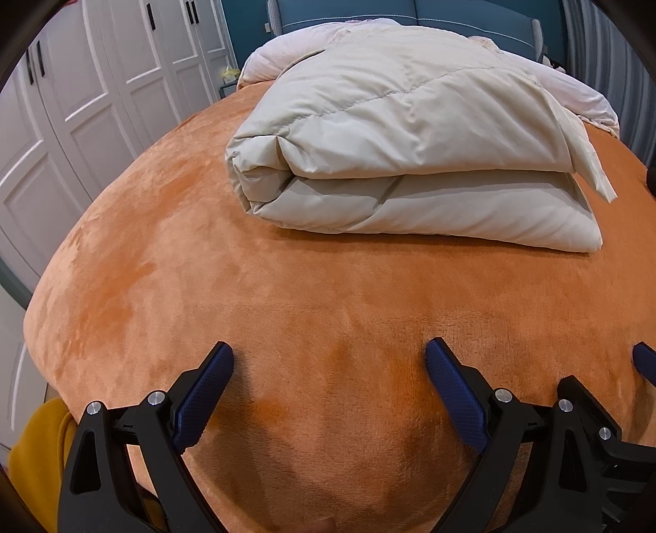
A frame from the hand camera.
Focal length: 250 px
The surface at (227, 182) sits 9.6 inches from the camera.
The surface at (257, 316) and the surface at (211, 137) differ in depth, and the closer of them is the surface at (257, 316).
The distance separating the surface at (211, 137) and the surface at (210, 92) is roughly 58.3 inches.
